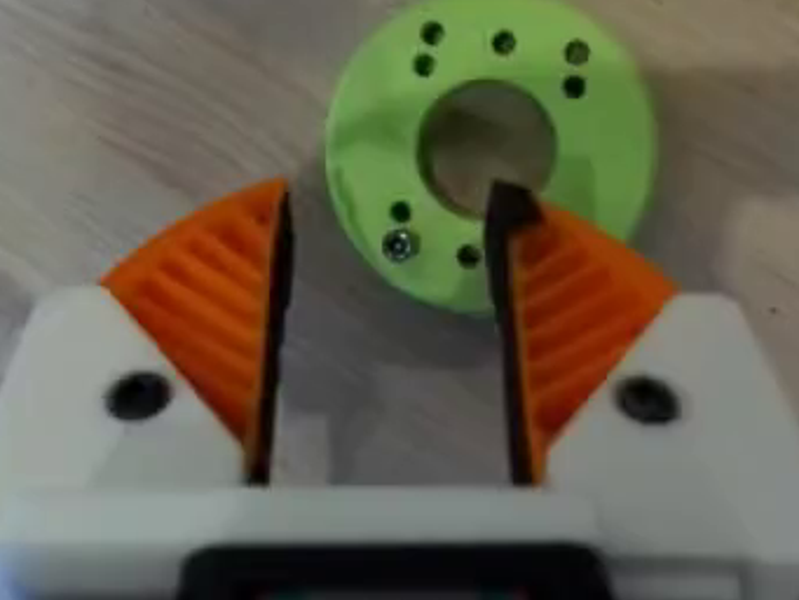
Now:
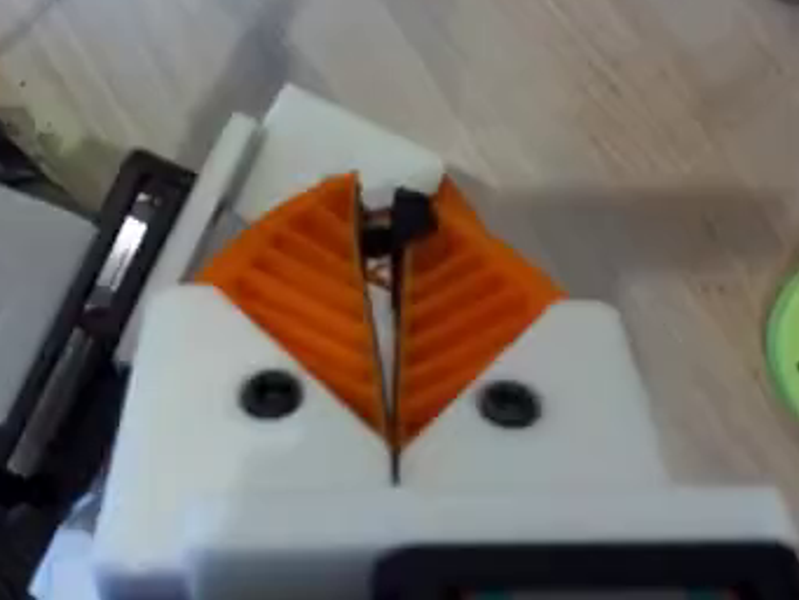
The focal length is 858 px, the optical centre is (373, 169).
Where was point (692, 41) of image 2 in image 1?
out of view
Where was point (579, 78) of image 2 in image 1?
[66, 72]
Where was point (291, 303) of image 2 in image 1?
on the gripper
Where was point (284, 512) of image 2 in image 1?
on the gripper
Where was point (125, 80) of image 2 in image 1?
out of view
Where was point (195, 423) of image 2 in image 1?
on the gripper
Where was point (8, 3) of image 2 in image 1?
out of view
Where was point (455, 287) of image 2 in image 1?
on the gripper
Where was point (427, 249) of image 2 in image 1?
on the gripper
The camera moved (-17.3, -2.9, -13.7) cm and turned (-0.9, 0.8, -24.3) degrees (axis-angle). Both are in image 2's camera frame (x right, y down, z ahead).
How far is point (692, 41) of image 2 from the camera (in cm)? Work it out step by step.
In image 1: out of view, so can't triangulate
Depth: about 39.5 cm
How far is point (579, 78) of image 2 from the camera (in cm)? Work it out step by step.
In image 1: (66, 72)
Lens distortion: small
Corrected for the turn = (66, 72) rotated by (0.9, -0.8, 24.3) degrees = (122, -63)
Shift in x = 122 - 579 = -457 px
Pixels from centre = 122 - 373 = -251 px
Depth = (focal length * move right - pixels from centre * move ahead) / shift = (858 * (-17.3) - (-251) * (-13.7)) / (-457) = (-14843.4 - 3438.7) / (-457) = -18282.1 / (-457) = 40.0 cm
